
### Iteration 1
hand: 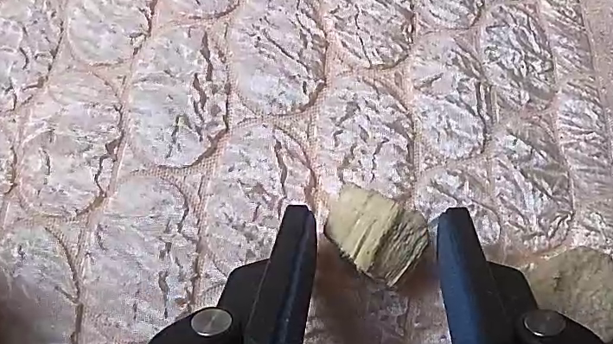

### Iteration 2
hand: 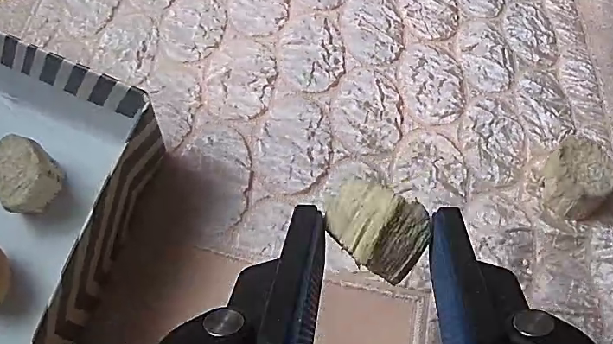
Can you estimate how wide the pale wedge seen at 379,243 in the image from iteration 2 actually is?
18mm

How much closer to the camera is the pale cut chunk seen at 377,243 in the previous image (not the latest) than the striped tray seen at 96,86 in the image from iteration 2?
51mm

